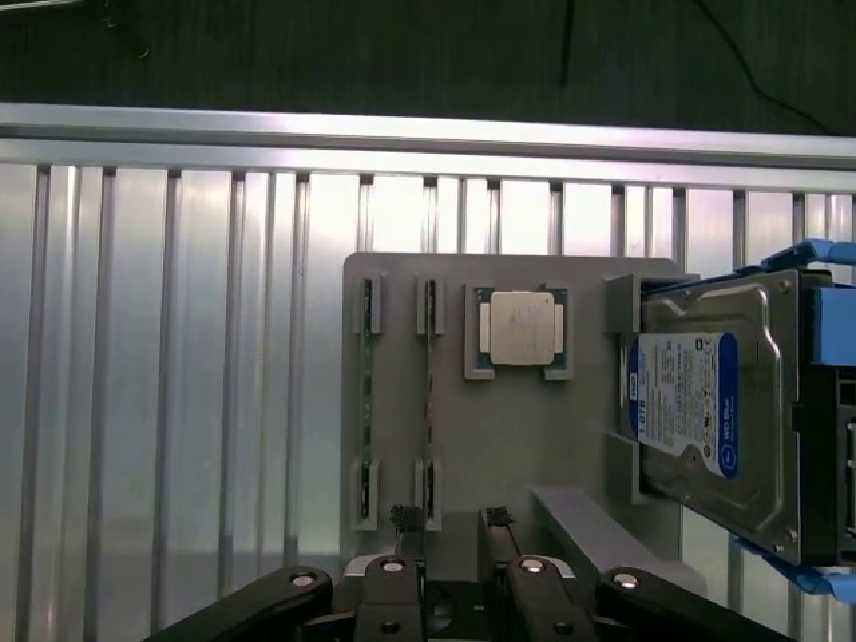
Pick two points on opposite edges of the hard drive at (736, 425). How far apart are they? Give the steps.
Physical size ~ 10.2 cm
Endpoints: (735, 277), (737, 536)
Apparent size = sqrt((737 - 735)**2 + (536 - 277)**2) = 259 px
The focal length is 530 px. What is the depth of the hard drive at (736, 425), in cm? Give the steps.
Distance = focal length * physical size / apparent size = 530 * 10.2 / 259 = 20.9 cm
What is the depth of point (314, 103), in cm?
117.4
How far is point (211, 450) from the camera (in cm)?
32.0
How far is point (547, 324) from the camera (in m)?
0.308
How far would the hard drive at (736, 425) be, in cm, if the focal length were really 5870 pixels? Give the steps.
Distance = focal length * physical size / apparent size = 5870 * 10.2 / 259 = 231.2 cm
